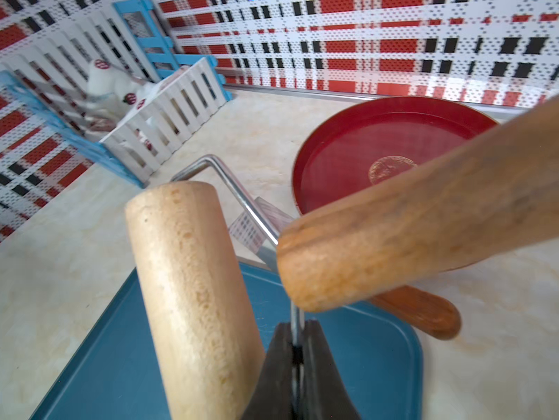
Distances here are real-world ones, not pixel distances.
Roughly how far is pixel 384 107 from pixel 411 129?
6.6 centimetres

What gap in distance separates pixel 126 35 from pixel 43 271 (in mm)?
550

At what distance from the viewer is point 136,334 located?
313 millimetres

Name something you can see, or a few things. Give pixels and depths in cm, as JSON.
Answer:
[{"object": "pale wooden roller", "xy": [194, 291], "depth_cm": 9.6}]

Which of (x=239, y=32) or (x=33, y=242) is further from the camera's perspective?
(x=239, y=32)

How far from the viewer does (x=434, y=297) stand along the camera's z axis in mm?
158

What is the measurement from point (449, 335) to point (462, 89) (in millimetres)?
441

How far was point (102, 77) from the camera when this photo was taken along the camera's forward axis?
0.588 m

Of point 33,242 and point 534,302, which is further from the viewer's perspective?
point 33,242

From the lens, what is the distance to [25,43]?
20.13 inches

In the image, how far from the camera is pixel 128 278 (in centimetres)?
36.0

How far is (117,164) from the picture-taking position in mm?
460

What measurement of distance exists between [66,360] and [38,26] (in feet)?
2.022

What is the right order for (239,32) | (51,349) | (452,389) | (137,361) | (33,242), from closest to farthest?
(452,389)
(137,361)
(51,349)
(33,242)
(239,32)

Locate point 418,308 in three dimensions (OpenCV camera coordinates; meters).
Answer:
(0.098, 0.064, 0.159)

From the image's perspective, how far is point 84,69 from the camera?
23.14 inches

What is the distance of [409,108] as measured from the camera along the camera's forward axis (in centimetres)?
39.1

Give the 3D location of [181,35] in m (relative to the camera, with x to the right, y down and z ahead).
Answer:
(-0.271, -0.454, 0.668)
